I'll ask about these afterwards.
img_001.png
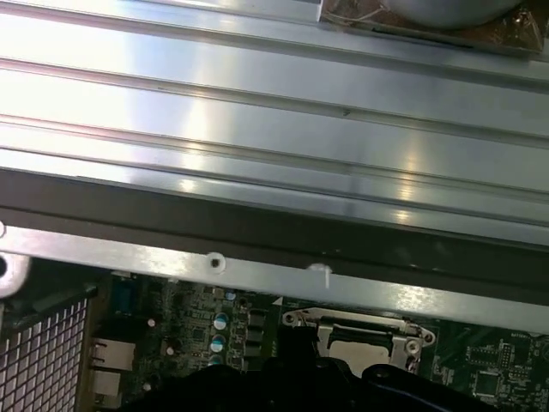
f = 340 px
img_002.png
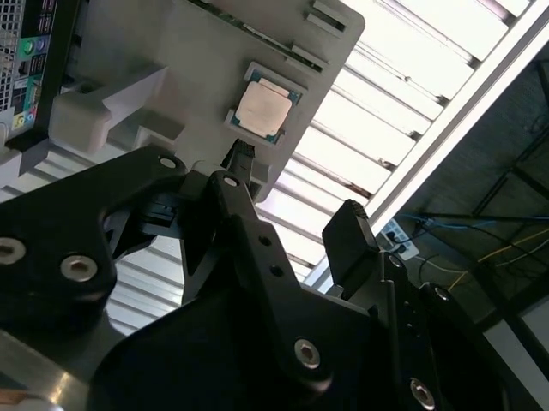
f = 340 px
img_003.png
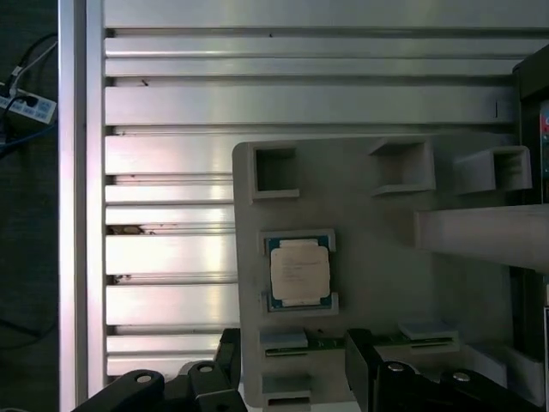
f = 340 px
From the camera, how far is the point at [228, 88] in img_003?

27.3 cm

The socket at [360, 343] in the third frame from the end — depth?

22.2 cm

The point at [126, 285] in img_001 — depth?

22.2 cm

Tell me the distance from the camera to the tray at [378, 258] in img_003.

26.7 cm

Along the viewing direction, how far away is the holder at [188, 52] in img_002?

30.1 cm

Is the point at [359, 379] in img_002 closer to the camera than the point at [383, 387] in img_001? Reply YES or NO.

YES

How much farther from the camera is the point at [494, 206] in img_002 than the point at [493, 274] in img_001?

119.0 cm

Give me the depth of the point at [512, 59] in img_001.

24.9 cm

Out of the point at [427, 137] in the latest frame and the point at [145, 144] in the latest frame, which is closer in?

The point at [427, 137] in the latest frame

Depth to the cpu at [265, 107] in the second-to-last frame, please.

30.9 cm

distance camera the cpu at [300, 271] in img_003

25.0 cm

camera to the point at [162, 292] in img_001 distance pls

22.8 cm

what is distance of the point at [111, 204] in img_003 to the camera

27.1 cm

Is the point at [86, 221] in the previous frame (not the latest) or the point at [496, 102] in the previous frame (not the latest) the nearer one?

The point at [86, 221] in the previous frame (not the latest)

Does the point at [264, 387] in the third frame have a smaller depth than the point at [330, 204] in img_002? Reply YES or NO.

YES

